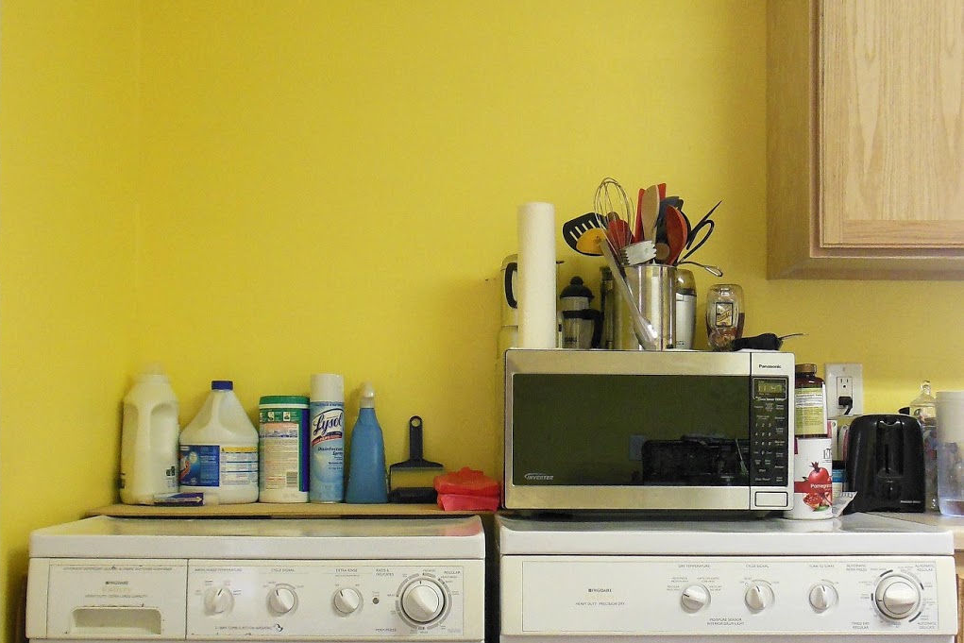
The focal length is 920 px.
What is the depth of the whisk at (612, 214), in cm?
208.0
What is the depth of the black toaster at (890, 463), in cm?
191.7
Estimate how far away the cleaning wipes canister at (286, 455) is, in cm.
199.5
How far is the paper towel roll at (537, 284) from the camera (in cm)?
183.5
